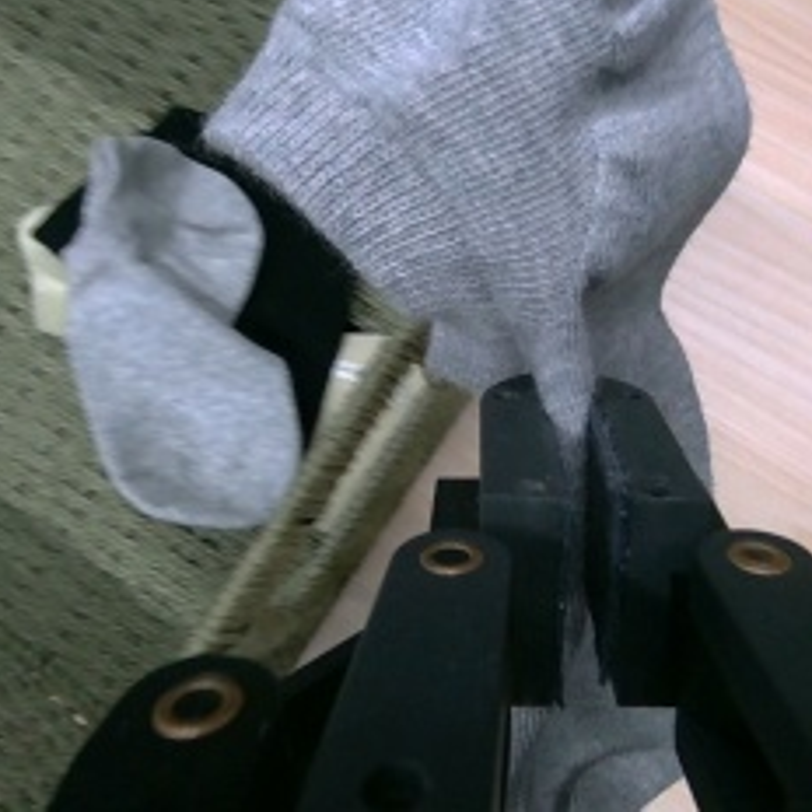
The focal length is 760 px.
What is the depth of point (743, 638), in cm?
6.1
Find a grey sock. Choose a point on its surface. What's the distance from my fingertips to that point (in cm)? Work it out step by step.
Where the fingertips would meet: at (552, 435), depth: about 11.2 cm
Grey sock: at (187, 390), depth: about 26.8 cm
Forward = object depth - fingertip depth = 26.8 - 11.2 = 15.6 cm
Right of the fingertips: about -11.6 cm
Down from the fingertips: about -0.7 cm
Total distance = sqrt(forward^2 + right^2 + down^2) = sqrt(15.6^2 + (-11.6)^2 + (-0.7)^2) = 19.5 cm
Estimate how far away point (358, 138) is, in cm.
8.5
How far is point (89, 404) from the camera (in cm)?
26.1
